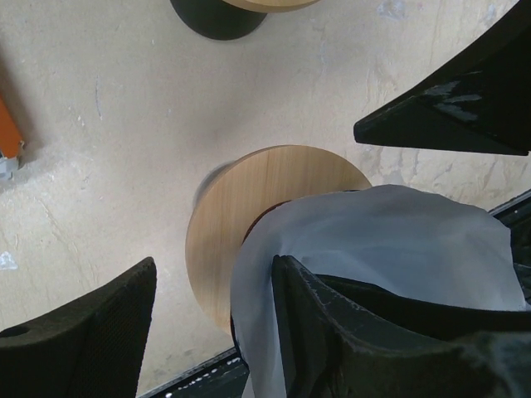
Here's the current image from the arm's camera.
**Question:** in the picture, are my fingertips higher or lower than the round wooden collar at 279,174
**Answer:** In the picture, the fingertips appear lower than the round wooden collar at 279,174.

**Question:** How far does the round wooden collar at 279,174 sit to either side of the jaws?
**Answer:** Probably 1.2 inches right.

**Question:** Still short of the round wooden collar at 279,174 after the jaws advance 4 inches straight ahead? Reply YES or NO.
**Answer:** NO

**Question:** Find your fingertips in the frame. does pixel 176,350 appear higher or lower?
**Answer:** In the frame, pixel 176,350 appears lower than the fingertips.

